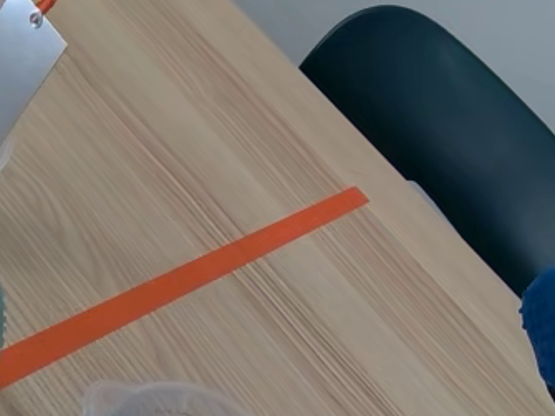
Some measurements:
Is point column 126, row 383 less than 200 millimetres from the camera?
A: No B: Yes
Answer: A
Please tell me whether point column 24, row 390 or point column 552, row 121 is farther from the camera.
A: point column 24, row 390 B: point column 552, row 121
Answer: B
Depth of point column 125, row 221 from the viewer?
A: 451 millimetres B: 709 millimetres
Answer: A
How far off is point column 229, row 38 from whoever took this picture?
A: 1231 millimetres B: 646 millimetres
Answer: B
